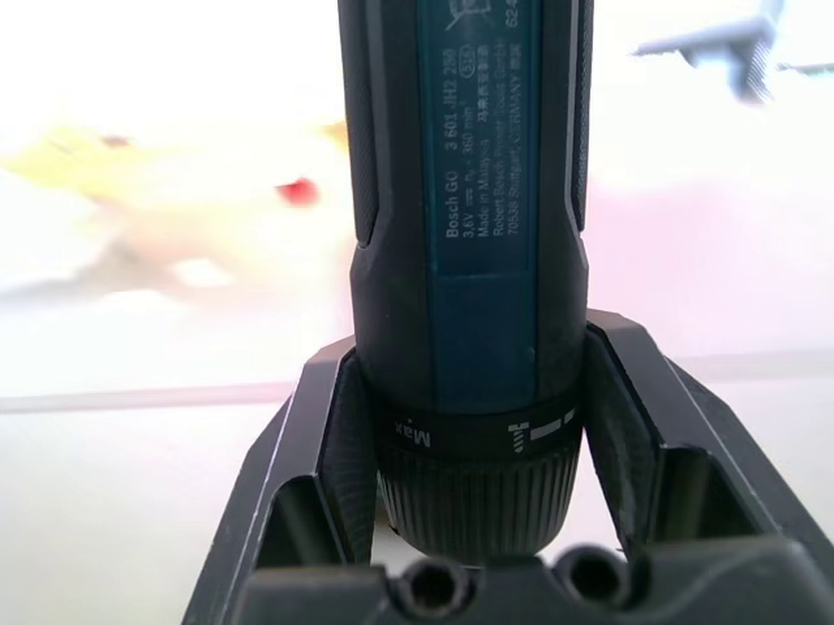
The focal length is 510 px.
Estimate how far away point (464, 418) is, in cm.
7.4
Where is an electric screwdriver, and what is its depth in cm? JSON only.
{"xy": [467, 90], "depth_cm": 6.0}
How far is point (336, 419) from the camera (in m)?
0.070
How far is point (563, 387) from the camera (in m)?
0.076
